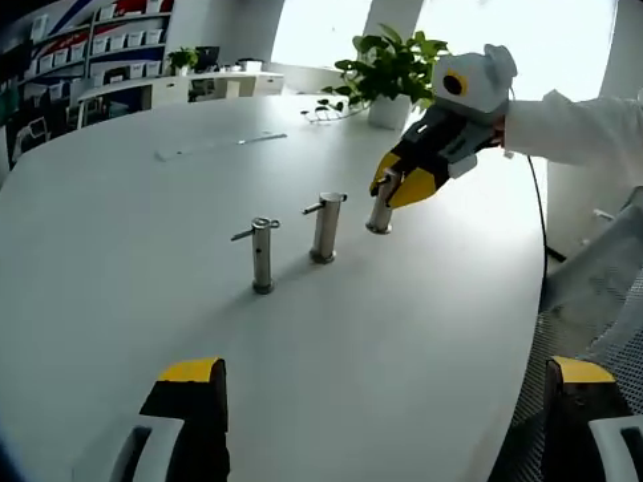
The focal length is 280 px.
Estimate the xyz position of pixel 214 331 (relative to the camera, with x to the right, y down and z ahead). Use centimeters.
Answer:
(-8.0, 6.4, 18.7)

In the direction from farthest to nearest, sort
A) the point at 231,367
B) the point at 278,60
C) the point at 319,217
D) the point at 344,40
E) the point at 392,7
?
the point at 278,60 → the point at 344,40 → the point at 392,7 → the point at 319,217 → the point at 231,367

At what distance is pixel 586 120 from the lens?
18.1 cm

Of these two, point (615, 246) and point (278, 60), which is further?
point (278, 60)

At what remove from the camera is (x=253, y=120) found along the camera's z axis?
0.710m

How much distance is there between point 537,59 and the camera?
1.436 metres

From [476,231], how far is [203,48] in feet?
13.023

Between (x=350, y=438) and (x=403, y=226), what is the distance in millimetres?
261

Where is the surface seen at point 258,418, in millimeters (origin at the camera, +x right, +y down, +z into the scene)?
(-43, 104, 140)

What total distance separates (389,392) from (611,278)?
0.894ft

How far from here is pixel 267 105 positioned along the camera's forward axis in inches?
36.28

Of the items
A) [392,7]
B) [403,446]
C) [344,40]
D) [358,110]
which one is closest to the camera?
[403,446]

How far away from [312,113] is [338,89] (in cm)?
12.7

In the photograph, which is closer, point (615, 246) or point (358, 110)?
point (615, 246)

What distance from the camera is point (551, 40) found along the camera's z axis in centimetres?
126.0

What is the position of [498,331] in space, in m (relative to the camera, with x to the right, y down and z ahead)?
(0.157, 0.084, 0.208)

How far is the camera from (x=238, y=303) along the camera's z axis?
0.212m

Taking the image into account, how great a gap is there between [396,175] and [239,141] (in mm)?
403

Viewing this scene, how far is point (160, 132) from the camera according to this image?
57.0 centimetres

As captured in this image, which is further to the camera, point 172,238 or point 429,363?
point 172,238

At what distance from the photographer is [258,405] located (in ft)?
0.483

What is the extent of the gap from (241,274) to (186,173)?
0.247 m

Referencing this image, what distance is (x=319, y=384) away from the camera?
0.165 meters
